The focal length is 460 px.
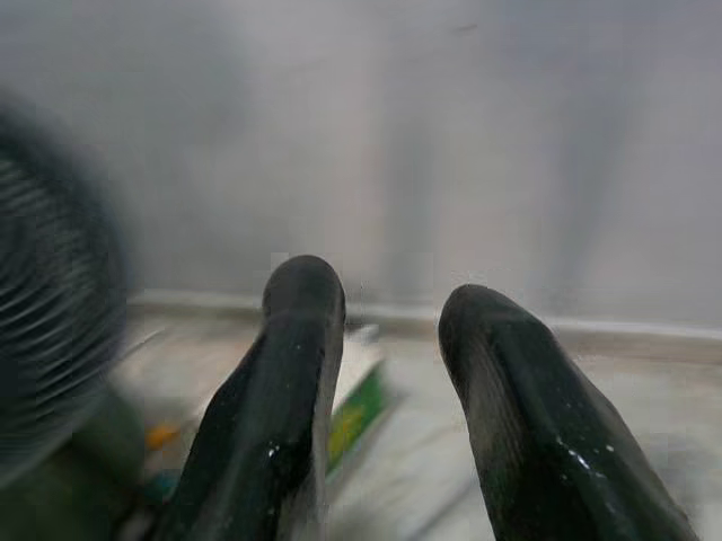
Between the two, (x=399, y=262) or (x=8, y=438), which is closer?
(x=8, y=438)

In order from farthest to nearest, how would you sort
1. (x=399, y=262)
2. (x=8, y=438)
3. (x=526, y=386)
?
1. (x=399, y=262)
2. (x=8, y=438)
3. (x=526, y=386)

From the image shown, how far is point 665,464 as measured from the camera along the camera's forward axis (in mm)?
783

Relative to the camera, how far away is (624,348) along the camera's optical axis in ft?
3.09

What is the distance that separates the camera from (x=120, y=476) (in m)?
0.84

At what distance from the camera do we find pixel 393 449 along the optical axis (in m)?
0.86

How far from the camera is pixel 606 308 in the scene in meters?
0.90

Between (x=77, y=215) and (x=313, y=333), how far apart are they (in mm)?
307

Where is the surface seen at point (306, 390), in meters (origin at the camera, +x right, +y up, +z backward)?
(-0.008, -0.016, -0.061)

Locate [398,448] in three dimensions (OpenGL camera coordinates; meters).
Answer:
(0.064, -0.332, -0.862)

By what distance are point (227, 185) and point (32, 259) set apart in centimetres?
58.9

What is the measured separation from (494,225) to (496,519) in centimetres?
80.8

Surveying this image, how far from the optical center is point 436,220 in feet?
2.77

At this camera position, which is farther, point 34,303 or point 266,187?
point 266,187

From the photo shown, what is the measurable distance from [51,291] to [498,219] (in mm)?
705

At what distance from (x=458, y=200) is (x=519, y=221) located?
0.12 meters

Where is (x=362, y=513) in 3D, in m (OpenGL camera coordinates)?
(-0.004, -0.423, -0.798)

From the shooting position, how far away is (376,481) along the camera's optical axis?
32.62 inches

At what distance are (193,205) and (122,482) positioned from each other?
0.53 metres

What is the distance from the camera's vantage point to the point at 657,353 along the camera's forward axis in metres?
0.93

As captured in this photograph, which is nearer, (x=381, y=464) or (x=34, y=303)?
(x=34, y=303)

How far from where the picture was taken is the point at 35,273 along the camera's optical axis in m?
0.29

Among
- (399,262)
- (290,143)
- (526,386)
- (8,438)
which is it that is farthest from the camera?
(399,262)
